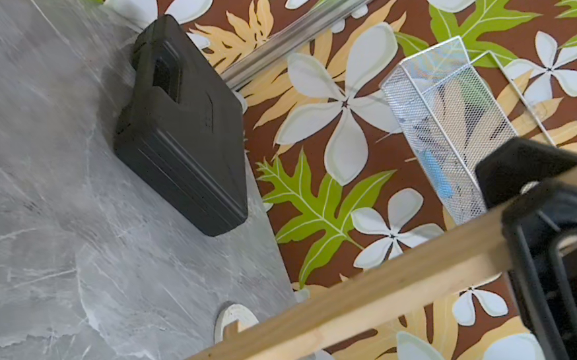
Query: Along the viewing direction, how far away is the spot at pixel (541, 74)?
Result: 28.9 inches
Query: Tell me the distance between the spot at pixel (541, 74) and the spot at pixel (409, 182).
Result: 8.7 inches
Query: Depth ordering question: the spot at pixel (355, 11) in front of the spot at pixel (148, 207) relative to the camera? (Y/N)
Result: N
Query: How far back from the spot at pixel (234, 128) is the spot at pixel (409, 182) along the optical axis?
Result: 5.7 inches
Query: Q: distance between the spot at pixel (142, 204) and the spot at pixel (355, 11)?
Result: 22.1 inches
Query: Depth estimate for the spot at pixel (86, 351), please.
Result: 12.8 inches
